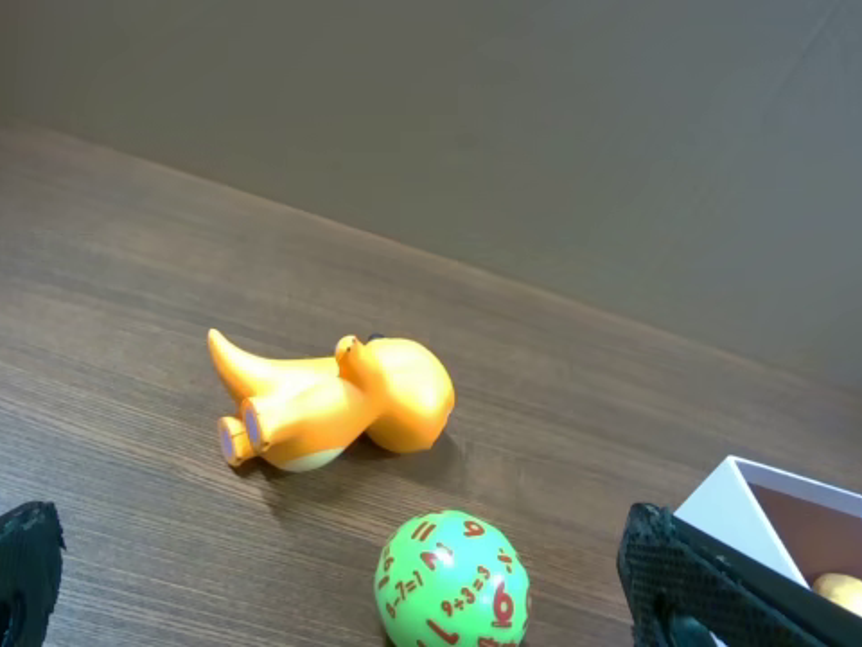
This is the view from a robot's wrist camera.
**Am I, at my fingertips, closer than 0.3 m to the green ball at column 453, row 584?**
yes

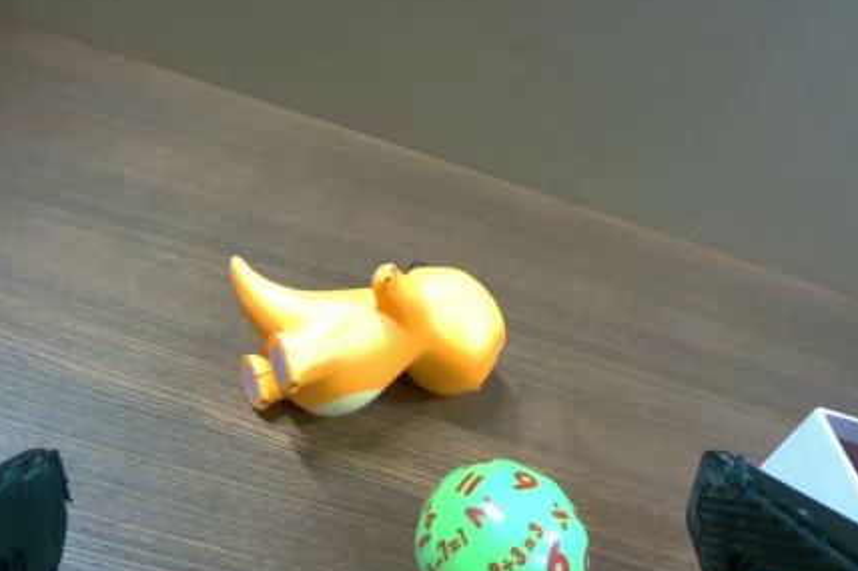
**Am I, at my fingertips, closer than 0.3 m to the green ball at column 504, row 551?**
yes

